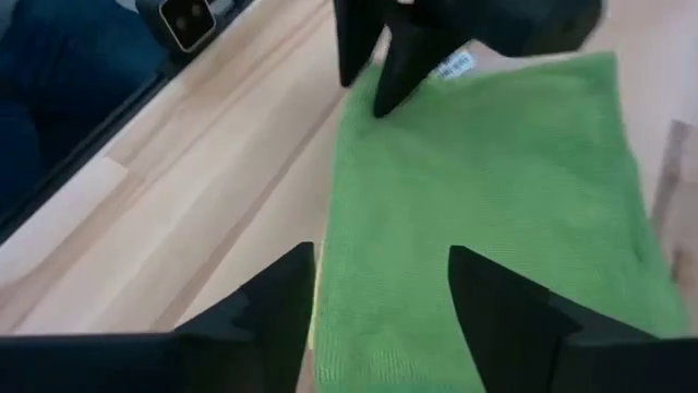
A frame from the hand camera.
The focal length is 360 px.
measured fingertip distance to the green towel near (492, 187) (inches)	5.5
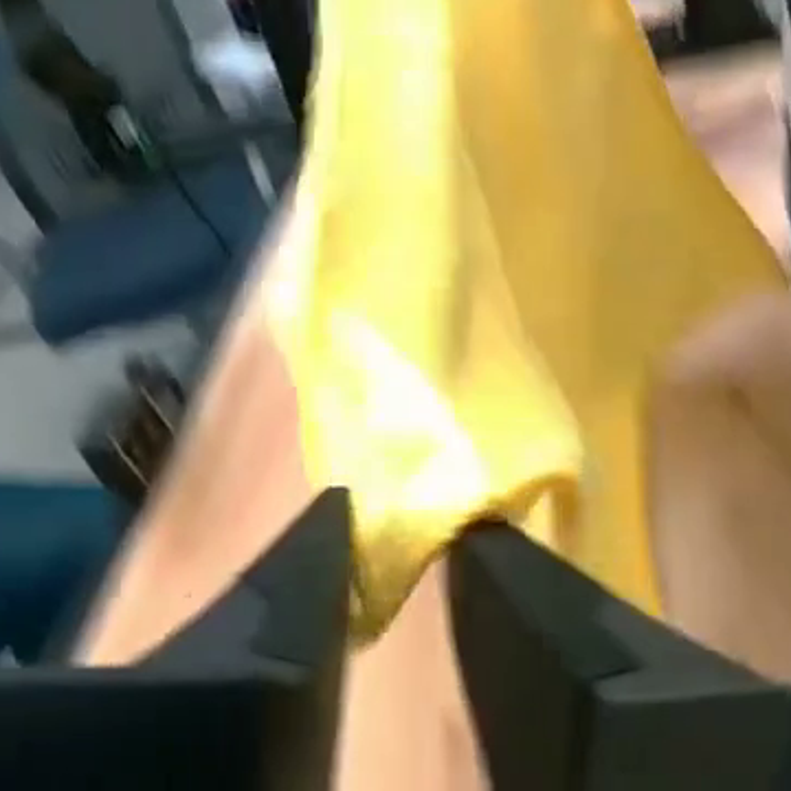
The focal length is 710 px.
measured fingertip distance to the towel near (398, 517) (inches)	0.5
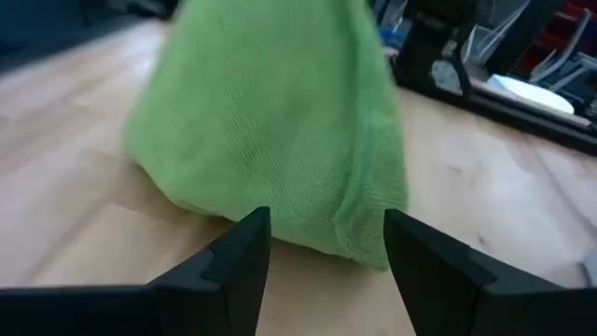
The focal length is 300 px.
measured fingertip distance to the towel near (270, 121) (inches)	2.5
